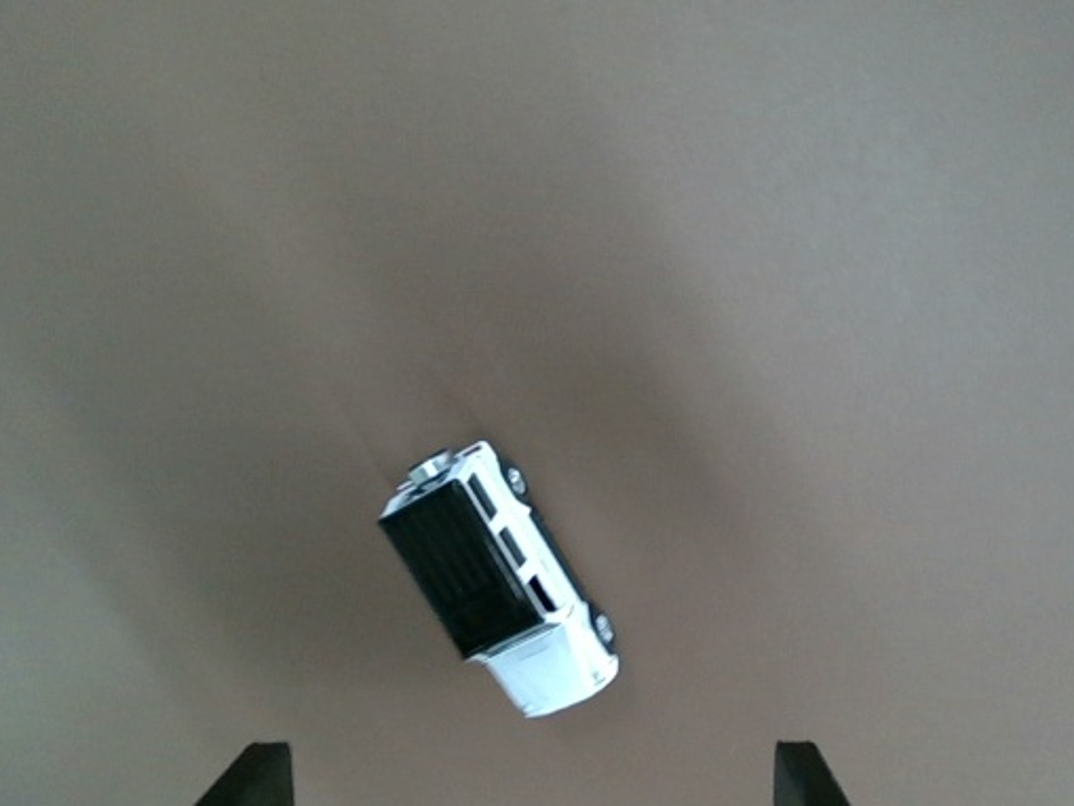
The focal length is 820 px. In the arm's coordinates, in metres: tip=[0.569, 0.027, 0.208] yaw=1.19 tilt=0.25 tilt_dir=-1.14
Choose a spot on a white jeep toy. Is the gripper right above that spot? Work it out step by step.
White jeep toy: pixel (461, 522)
Where the gripper would land: (644, 462)
Offset right in the image: about -0.070 m
Offset up in the image: about -0.013 m
Image right, in the arm's axes = (cos(yaw), sin(yaw)) = (cos(1.19), sin(1.19)) = (0.372, 0.928)
Image up, in the arm's axes = (-sin(yaw), cos(yaw)) = (-0.928, 0.372)
Move = offset right * image right + offset up * image up = -0.070 * (0.372, 0.928) + (-0.013) * (-0.928, 0.372) = (-0.014, -0.070) m
Goal = tip + move = (0.569, 0.027) + (-0.014, -0.070) = (0.555, -0.043) m
Distance to move = sqrt((-0.014)^2 + (-0.070)^2) = 0.071 m
Lined up (within 0.02 m)? 0.071 >= 0.02, so no
